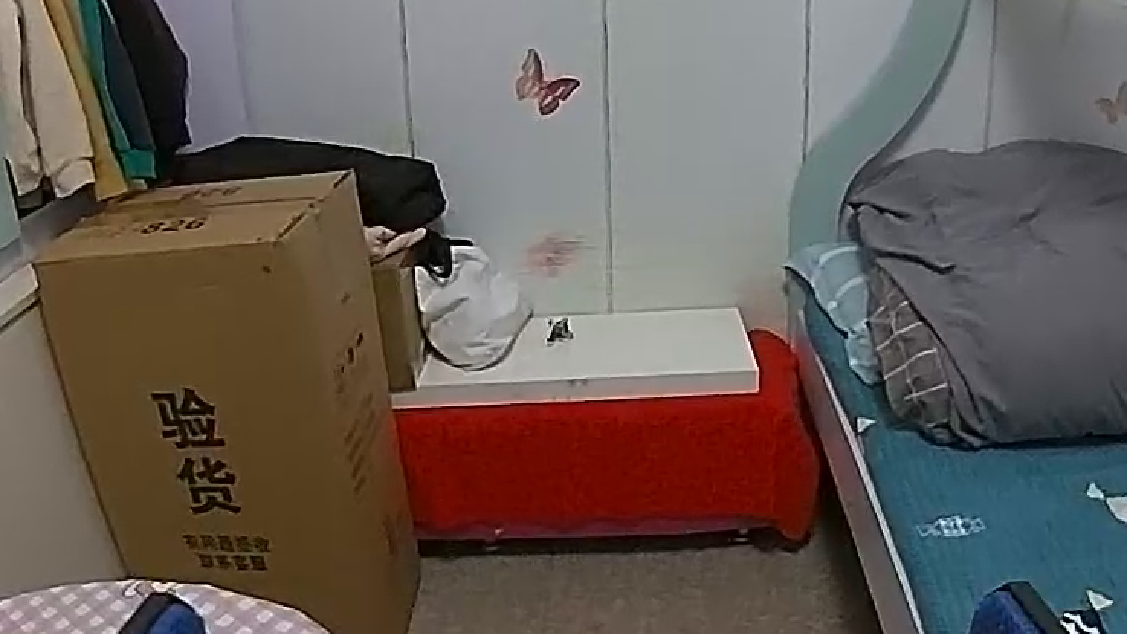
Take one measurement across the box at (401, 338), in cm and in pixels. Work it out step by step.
True size ≈ 23.0 cm
Edge pixels: (391, 267), (409, 388)
Size in the image = √((409 - 391)² + (388 - 267)²) = 122 px
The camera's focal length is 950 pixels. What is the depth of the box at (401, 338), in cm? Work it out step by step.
Depth = focal length × true size / size in the image = 950 × 23.0 / 122 = 179.1 cm
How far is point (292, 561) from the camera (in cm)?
144.3
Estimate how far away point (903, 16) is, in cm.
172.7
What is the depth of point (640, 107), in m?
1.840
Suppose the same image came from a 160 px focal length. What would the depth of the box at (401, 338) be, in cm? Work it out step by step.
Depth = focal length × true size / size in the image = 160 × 23.0 / 122 = 30.2 cm
